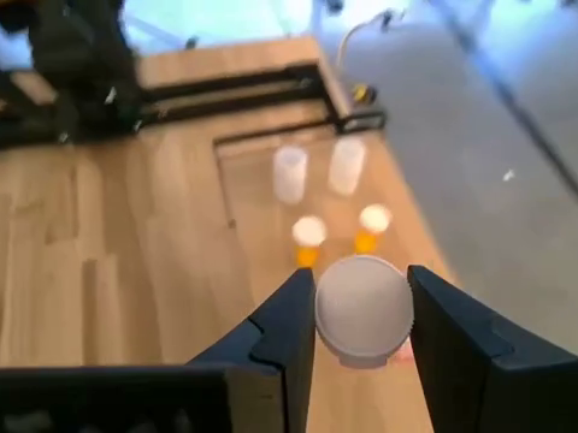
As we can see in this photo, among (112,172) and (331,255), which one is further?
(112,172)

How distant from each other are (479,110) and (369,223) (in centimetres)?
188.2

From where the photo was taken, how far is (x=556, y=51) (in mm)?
2150

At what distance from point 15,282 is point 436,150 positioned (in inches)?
65.23

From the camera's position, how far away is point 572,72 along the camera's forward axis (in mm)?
2061

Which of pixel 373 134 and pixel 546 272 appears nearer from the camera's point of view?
pixel 373 134

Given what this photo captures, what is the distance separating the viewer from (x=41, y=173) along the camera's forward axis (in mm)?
613

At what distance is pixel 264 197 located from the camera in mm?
424

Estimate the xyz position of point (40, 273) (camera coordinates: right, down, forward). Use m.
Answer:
(-0.320, 0.074, 0.534)

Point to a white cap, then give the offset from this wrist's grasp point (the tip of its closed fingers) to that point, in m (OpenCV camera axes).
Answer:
(363, 308), offset (-0.003, 0.004, -0.015)

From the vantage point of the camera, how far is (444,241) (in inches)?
60.37

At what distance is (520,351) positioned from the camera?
5.8cm

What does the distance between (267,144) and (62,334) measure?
15.31 inches

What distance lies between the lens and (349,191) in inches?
16.60

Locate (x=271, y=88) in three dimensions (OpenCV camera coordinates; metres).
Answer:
(-0.030, -0.230, 0.706)

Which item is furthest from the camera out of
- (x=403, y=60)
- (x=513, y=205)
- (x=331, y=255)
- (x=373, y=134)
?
(x=403, y=60)

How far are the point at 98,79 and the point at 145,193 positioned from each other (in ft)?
0.570

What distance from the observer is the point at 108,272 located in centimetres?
53.6
